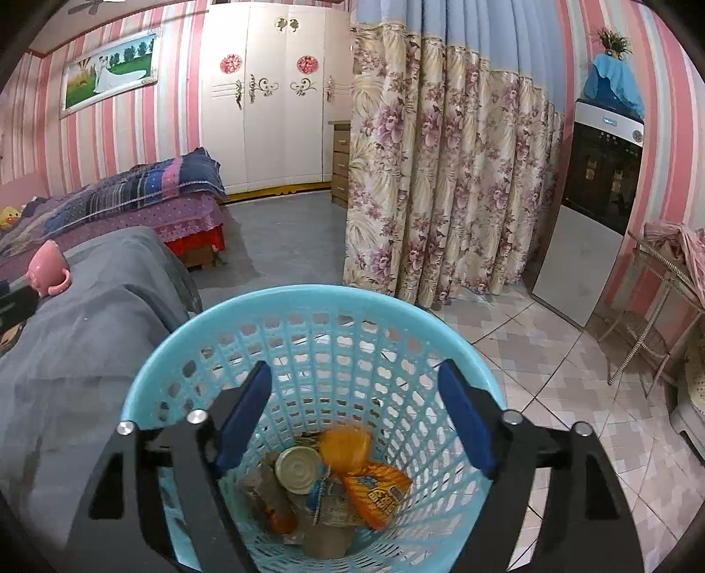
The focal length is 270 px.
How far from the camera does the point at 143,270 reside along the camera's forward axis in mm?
293

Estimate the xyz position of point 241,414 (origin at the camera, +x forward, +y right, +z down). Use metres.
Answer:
(0.077, -0.037, 0.041)

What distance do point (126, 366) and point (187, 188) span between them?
3.545ft

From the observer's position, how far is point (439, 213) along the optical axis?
776 millimetres

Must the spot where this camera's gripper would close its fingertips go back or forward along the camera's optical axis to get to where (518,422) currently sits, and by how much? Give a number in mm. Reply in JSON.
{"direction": "back", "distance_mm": 64}

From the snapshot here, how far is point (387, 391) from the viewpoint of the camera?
0.263 metres

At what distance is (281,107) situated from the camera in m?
2.076

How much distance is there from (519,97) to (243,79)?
2.278 metres

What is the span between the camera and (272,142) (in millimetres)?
2224

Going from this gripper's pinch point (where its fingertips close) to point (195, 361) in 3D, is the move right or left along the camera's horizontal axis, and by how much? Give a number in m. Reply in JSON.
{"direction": "left", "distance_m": 0.130}

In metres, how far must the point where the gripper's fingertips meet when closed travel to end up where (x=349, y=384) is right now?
0.167

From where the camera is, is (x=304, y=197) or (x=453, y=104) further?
(x=304, y=197)

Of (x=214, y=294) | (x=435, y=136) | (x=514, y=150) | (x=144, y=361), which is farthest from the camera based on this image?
(x=214, y=294)

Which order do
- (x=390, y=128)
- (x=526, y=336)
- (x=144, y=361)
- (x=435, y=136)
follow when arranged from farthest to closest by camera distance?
(x=526, y=336) → (x=435, y=136) → (x=390, y=128) → (x=144, y=361)

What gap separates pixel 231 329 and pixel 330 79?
286.6cm

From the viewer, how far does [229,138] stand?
199.4 centimetres

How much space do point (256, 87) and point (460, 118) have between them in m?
2.186

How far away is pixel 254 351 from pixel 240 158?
8.148ft

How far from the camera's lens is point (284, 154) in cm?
235.0

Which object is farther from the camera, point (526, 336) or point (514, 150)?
point (526, 336)

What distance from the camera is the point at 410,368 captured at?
9.12 inches

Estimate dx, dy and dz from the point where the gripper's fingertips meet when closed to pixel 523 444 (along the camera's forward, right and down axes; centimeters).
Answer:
(-7.3, 4.7, 0.7)

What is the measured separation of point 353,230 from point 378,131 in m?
0.287

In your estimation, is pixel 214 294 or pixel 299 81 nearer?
pixel 214 294

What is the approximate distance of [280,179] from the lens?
245.7 centimetres

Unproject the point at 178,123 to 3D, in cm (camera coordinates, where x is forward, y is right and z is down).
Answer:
(204.7, -187.6, -177.5)

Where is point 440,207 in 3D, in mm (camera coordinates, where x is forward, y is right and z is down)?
(765, 264, -246)
